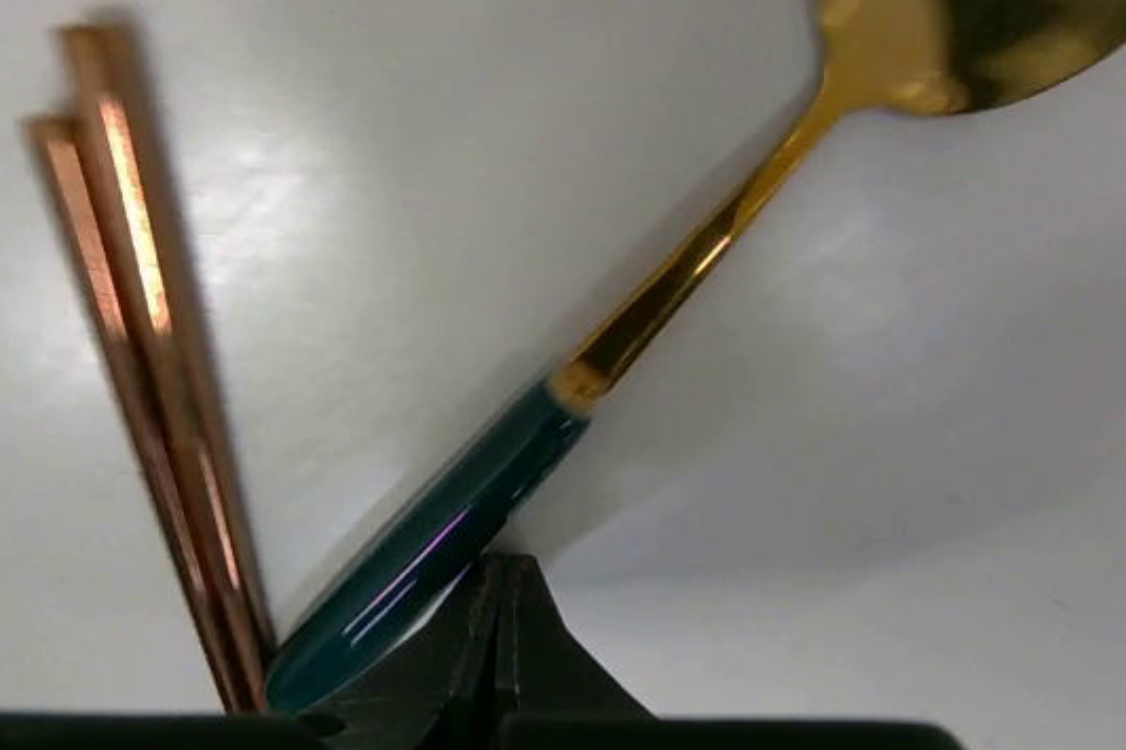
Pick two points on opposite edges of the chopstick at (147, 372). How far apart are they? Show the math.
True size ≈ 1.5 cm
Endpoints: (112, 382), (208, 357)
Apparent size = √((208 - 112)² + (382 - 357)²) = 99 px
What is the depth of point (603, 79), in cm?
10.6
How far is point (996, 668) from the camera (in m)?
0.165
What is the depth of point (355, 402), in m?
0.131
